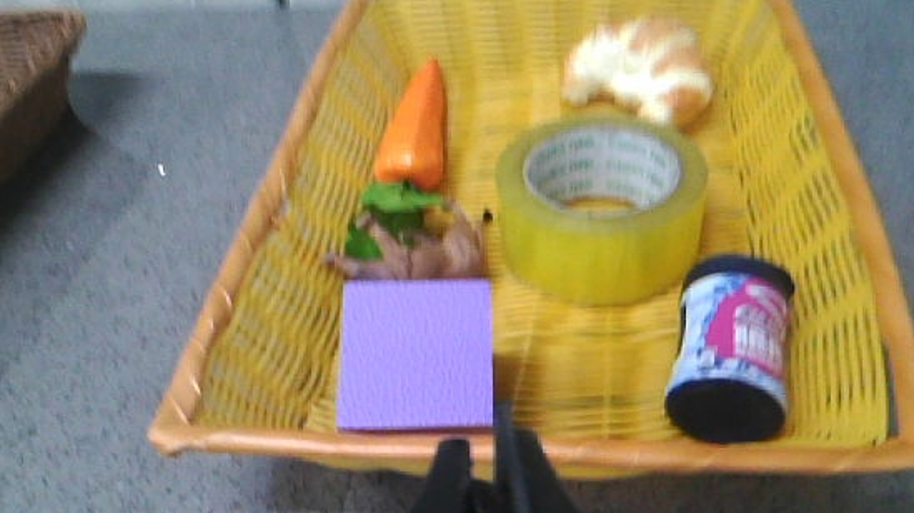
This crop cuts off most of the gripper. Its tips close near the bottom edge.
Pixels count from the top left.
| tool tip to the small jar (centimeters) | 23.2 |
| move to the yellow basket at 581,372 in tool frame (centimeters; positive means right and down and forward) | [4.6, 11.0, 25.3] |
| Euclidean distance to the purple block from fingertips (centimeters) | 20.7 |
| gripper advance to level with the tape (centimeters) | 27.7 |
